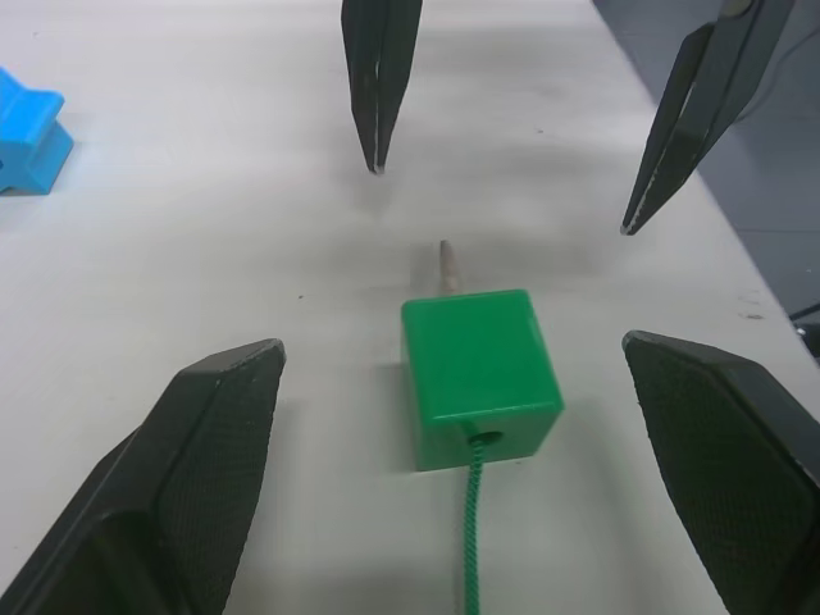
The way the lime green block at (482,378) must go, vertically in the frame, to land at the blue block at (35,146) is up.
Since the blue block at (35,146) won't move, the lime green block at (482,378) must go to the left in the image to meet it.
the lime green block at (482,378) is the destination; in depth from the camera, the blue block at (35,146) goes closer
